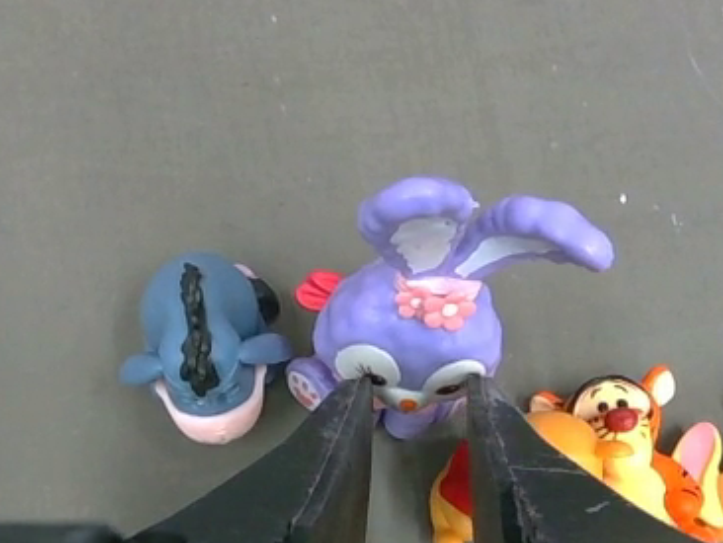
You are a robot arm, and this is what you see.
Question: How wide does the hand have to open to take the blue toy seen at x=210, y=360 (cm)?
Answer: ~3.0 centimeters

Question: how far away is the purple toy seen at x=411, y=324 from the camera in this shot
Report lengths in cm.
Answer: ~13.6 centimeters

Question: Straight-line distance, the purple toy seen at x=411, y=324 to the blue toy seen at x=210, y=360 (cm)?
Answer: ~3.9 centimeters

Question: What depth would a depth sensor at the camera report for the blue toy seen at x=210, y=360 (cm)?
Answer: ~14.3 centimeters

